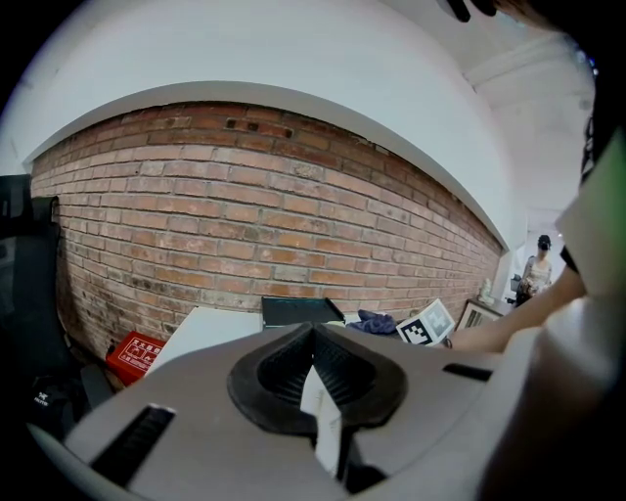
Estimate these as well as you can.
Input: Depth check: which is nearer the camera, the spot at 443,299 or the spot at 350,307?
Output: The spot at 350,307
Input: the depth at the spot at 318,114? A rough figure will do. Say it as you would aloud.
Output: Thirty-six centimetres
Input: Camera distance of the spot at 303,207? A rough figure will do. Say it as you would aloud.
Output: Forty-seven centimetres
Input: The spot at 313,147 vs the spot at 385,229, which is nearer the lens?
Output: The spot at 313,147
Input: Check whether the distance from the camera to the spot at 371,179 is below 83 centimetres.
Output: Yes
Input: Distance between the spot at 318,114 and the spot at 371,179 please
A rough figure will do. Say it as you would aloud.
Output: Twenty-nine centimetres
